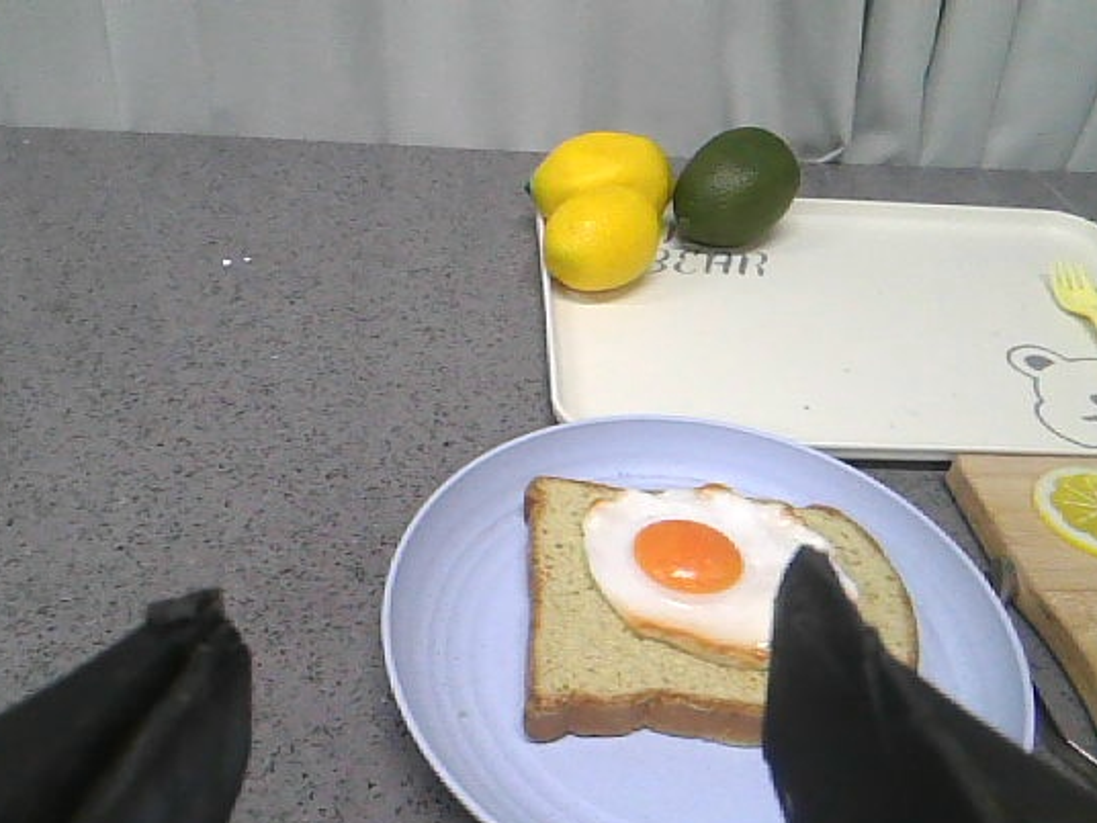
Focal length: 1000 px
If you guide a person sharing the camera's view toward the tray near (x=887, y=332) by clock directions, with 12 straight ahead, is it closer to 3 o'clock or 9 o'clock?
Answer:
3 o'clock
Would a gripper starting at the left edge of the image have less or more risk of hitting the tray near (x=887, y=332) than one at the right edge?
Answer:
less
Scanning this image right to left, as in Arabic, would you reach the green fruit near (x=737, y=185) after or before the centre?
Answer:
before
